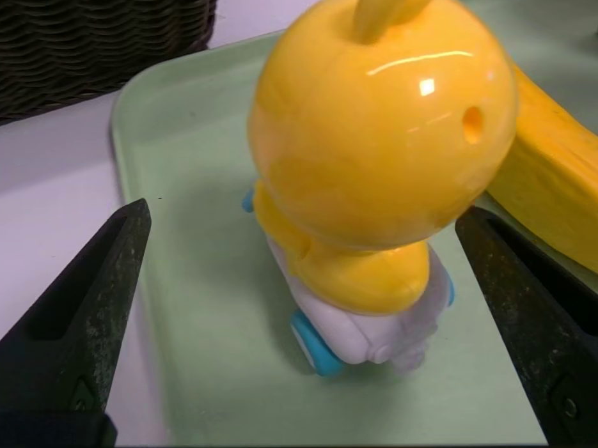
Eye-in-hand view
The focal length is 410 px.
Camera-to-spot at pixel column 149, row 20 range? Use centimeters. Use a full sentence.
The camera's distance to the spot at pixel column 149, row 20 comes out to 19 centimetres.
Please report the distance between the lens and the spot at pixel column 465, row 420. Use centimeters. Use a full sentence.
The camera's distance to the spot at pixel column 465, row 420 comes out to 14 centimetres.
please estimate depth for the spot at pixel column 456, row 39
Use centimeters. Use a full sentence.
Looking through the camera, the spot at pixel column 456, row 39 is about 7 centimetres away.
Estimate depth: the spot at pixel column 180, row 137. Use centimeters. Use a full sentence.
Looking through the camera, the spot at pixel column 180, row 137 is about 21 centimetres away.
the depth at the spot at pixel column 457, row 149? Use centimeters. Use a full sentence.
The camera depth at the spot at pixel column 457, row 149 is 7 centimetres.
